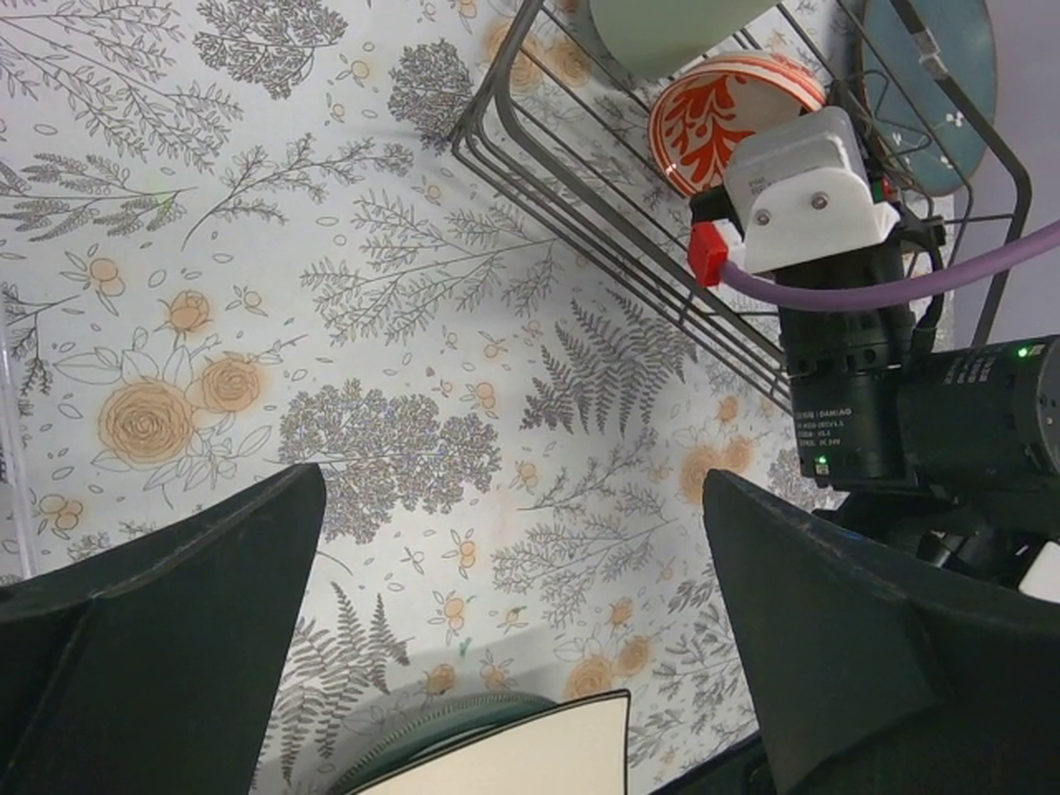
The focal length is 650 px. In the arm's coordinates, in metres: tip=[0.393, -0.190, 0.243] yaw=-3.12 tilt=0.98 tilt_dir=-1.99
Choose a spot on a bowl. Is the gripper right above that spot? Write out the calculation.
Bowl: pixel (737, 95)
Spot straight below the gripper: (287, 427)
Gap right in the image ≈ 0.244 m
Gap up in the image ≈ 0.199 m
Image right, in the arm's axes = (cos(yaw), sin(yaw)) = (cos(-3.12), sin(-3.12)) = (-1.000, -0.022)
Image up, in the arm's axes = (-sin(yaw), cos(yaw)) = (0.022, -1.000)
Move = gap right · image right + gap up · image up = 0.244 · (-1.000, -0.022) + 0.199 · (0.022, -1.000) = (-0.240, -0.204) m
New position = tip + move = (0.393, -0.190) + (-0.240, -0.204) = (0.153, -0.394) m
Distance to move = √((-0.240)² + (-0.204)²) = 0.315 m
Lined up (within 0.02 m)? 0.315 ≥ 0.02, so no
